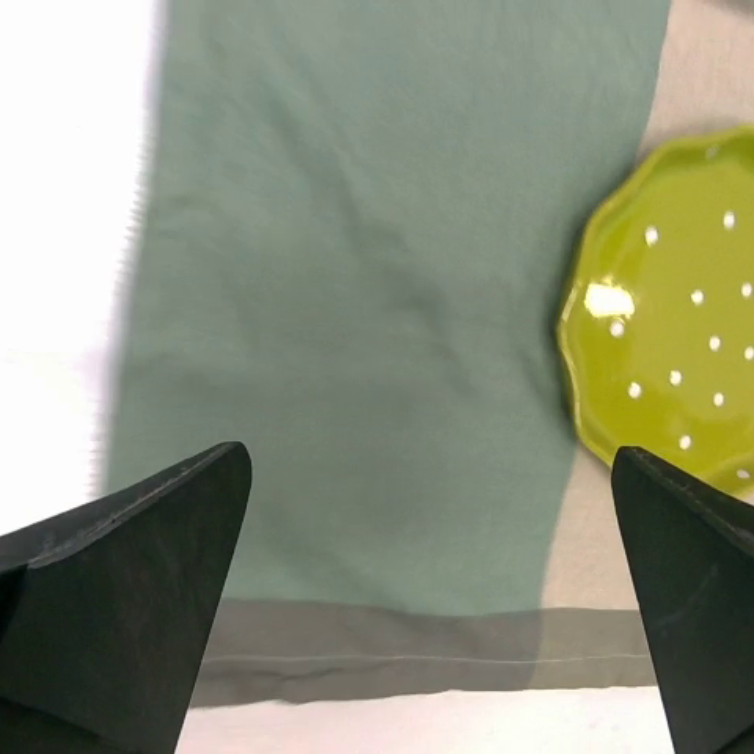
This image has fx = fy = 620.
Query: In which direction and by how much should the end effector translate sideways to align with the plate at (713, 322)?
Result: right: 14.3 cm
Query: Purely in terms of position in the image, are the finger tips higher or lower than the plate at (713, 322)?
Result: lower
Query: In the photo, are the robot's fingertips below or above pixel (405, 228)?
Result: below
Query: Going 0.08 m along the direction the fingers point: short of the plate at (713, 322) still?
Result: yes
